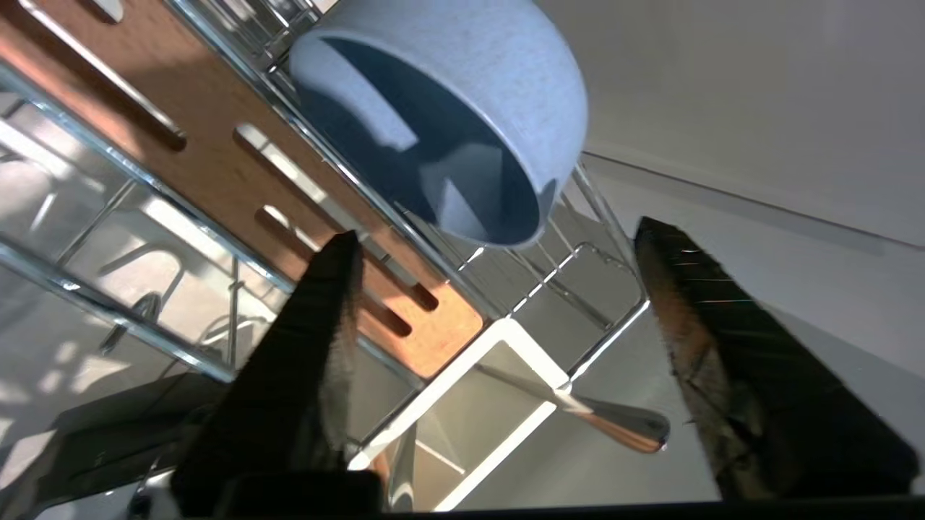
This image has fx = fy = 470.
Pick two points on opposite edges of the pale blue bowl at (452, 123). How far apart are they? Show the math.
Physical span ≈ 9.6 cm
Opposite edges: (311, 123), (587, 123)
Apparent span = 587 − 311 = 276 px
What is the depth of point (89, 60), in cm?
13.6
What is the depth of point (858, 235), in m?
0.246
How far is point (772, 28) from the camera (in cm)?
19.1
